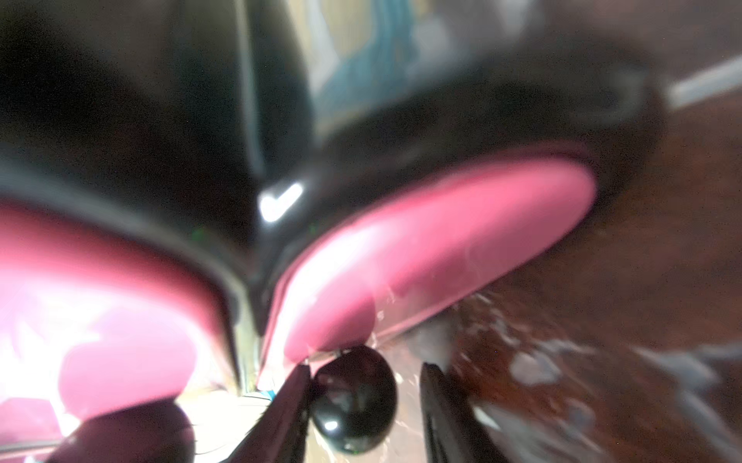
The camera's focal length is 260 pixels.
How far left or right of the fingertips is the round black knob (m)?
0.004 m to the left
